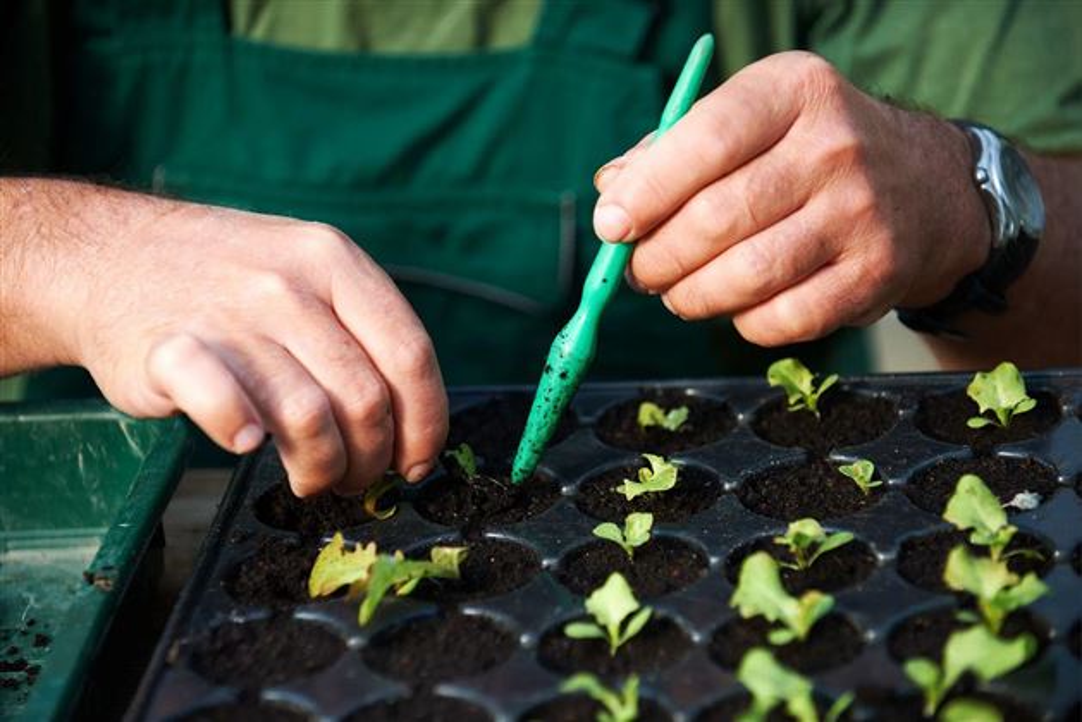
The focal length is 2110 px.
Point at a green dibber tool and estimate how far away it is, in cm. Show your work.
Pixel: (594, 299)
Edges: (515, 482), (707, 35)
Size in pixels = √((707 - 515)² + (482 - 35)²) = 486 px
Actual size ≈ 15.0 cm
Distance from the camera = focal length × actual size / size in pixels = 2110 × 15.0 / 486 = 65.1 cm
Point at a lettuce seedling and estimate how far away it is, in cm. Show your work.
Pixel: (377, 571)
Edges: (308, 578), (458, 566)
Size in pixels = √((458 - 308)² + (578 - 566)²) = 150 px
Actual size ≈ 4.2 cm
Distance from the camera = focal length × actual size / size in pixels = 2110 × 4.2 / 150 = 59.1 cm
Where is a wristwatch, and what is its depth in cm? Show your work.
Pixel: (1007, 232)
Edges: (959, 336), (1017, 150)
Size in pixels = √((1017 - 959)² + (336 - 150)²) = 195 px
Actual size ≈ 7.3 cm
Distance from the camera = focal length × actual size / size in pixels = 2110 × 7.3 / 195 = 79.0 cm
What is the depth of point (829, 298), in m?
0.697
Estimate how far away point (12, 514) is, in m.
0.725
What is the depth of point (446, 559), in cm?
60.1
